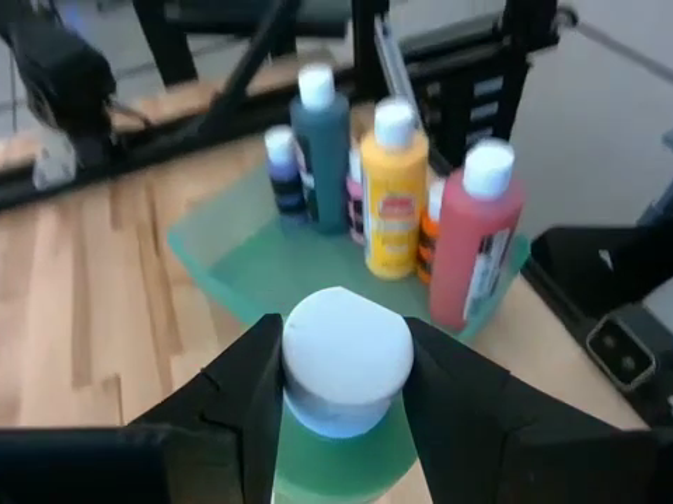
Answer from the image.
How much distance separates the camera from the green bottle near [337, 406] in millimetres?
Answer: 89 mm
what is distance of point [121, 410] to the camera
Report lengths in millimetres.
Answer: 354 mm
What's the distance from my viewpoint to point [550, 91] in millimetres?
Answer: 2049 mm
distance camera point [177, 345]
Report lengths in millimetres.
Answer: 392 mm
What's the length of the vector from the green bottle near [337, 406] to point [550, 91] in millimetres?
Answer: 2286 mm
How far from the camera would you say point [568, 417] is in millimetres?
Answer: 63 mm
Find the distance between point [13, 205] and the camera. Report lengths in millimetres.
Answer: 522 mm
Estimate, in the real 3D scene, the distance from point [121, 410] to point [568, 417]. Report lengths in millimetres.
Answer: 373 mm
